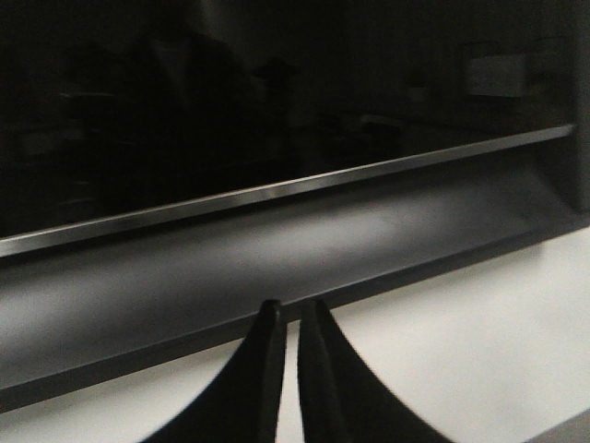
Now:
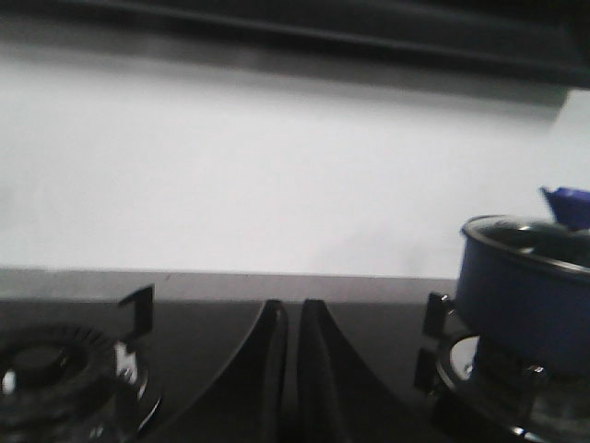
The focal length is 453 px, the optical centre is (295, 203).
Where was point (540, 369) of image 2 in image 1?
out of view
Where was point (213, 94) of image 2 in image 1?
[163, 395]
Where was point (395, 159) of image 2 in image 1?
[389, 367]
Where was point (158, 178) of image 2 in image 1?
out of view
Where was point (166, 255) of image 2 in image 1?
out of view
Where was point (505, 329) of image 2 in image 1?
out of view
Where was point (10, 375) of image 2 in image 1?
out of view
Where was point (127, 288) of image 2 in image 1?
out of view
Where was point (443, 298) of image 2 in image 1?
out of view
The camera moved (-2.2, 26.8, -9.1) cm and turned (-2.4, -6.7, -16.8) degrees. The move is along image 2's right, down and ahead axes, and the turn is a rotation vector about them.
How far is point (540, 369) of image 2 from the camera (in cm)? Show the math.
Same point in image 1: out of view, so can't triangulate
Depth ≈ 34.9 cm
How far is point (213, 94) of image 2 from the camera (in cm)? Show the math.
Same point in image 1: (163, 395)
Lens distortion: small
Without the rotation = (163, 395) rotated by (2.4, 6.7, 16.8) degrees = (175, 331)
Shift in y = 331 − 94 = 237 px
Pixels from centre = 331 − 203 = 128 px
Depth = (focal length × move down − pixels from centre × move ahead) / shift = (453 × 26.8 − 128 × (-9.1)) / 237 = (12140.4 − (-1164.8)) / 237 = 13305.2 / 237 = 56.1 cm
